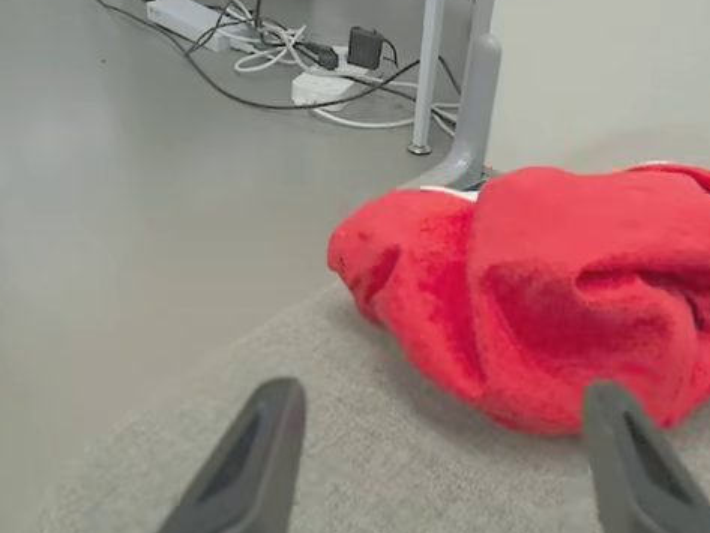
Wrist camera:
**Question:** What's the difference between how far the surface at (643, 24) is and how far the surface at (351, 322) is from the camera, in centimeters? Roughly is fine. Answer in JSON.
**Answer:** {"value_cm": 56}

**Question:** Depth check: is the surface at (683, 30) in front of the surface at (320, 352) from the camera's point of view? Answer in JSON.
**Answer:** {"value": false}

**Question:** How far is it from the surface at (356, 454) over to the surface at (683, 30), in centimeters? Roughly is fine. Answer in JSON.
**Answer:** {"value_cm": 74}

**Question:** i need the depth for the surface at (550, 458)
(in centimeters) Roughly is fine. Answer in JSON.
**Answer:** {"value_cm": 20}

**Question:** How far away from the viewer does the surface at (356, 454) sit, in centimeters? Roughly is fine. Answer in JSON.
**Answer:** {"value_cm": 20}

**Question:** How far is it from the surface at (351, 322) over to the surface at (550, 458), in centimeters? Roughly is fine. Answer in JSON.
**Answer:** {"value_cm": 8}

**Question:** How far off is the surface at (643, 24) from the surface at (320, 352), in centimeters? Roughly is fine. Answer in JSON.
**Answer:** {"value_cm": 72}

